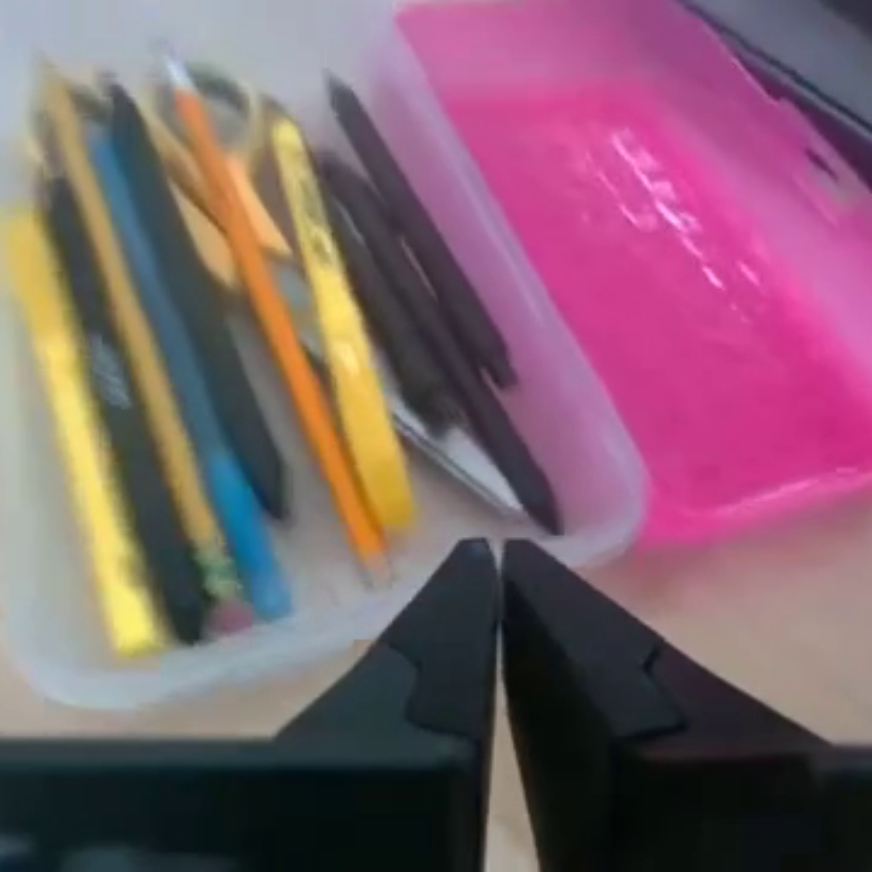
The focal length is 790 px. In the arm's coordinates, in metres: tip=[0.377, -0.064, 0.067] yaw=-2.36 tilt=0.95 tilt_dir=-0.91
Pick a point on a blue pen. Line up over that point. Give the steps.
Blue pen: pixel (233, 500)
Where the gripper would land: (415, 711)
Offset right in the image ≈ -0.045 m
Offset up in the image ≈ 0.042 m
Image right, in the arm's axes = (cos(yaw), sin(yaw)) = (cos(-2.36), sin(-2.36)) = (-0.710, -0.704)
Image up, in the arm's axes = (-sin(yaw), cos(yaw)) = (0.704, -0.710)
Move = offset right · image right + offset up · image up = -0.045 · (-0.710, -0.704) + 0.042 · (0.704, -0.710) = (0.062, 0.002) m
Target = tip + move = (0.377, -0.064) + (0.062, 0.002) = (0.439, -0.062) m
Length of the move = √(0.062² + 0.002²) = 0.062 m
Lined up before the move (within 0.02 m)? 0.062 ≥ 0.02, so no
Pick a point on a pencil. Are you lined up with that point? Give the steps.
Pencil: pixel (267, 301)
Where the gripper would land: (415, 711)
Offset right in the image ≈ -0.044 m
Offset up in the image ≈ 0.100 m
Image right, in the arm's axes = (cos(yaw), sin(yaw)) = (cos(-2.36), sin(-2.36)) = (-0.710, -0.704)
Image up, in the arm's axes = (-sin(yaw), cos(yaw)) = (0.704, -0.710)
Move = offset right · image right + offset up · image up = -0.044 · (-0.710, -0.704) + 0.100 · (0.704, -0.710) = (0.102, -0.040) m
Target = tip + move = (0.377, -0.064) + (0.102, -0.040) = (0.479, -0.104) m
Length of the move = √(0.102² + (-0.040)²) = 0.110 m
Lined up (within 0.02 m)? 0.110 ≥ 0.02, so no
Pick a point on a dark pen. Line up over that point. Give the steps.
Dark pen: pixel (471, 323)
Where the gripper would land: (415, 711)
Offset right in the image ≈ 0.011 m
Offset up in the image ≈ 0.099 m
Image right, in the arm's axes = (cos(yaw), sin(yaw)) = (cos(-2.36), sin(-2.36)) = (-0.710, -0.704)
Image up, in the arm's axes = (-sin(yaw), cos(yaw)) = (0.704, -0.710)
Move = offset right · image right + offset up · image up = 0.011 · (-0.710, -0.704) + 0.099 · (0.704, -0.710) = (0.062, -0.078) m
Target = tip + move = (0.377, -0.064) + (0.062, -0.078) = (0.439, -0.142) m
Length of the move = √(0.062² + (-0.078)²) = 0.100 m
Lined up before the move (within 0.02 m)? 0.100 ≥ 0.02, so no
